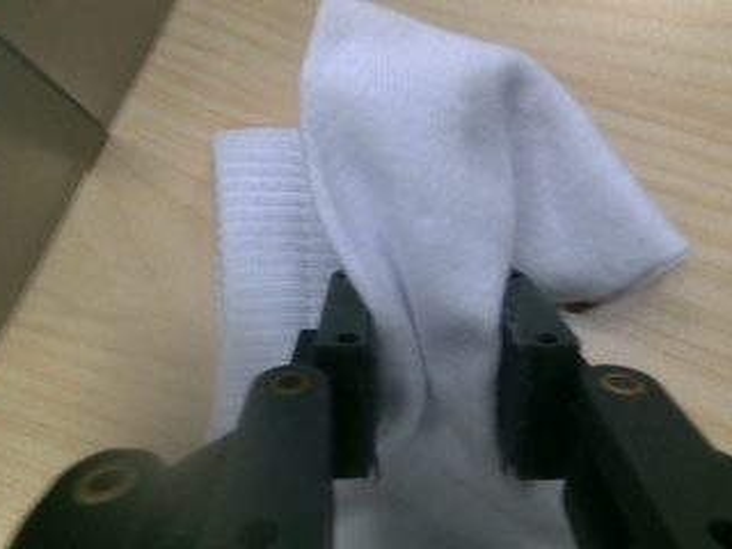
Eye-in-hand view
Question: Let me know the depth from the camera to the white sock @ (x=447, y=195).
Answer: The camera is 3.3 inches from the white sock @ (x=447, y=195).

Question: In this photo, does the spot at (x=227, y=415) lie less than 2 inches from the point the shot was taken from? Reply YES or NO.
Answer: NO

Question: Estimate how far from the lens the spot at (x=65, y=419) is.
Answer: I'd say 4.4 inches.

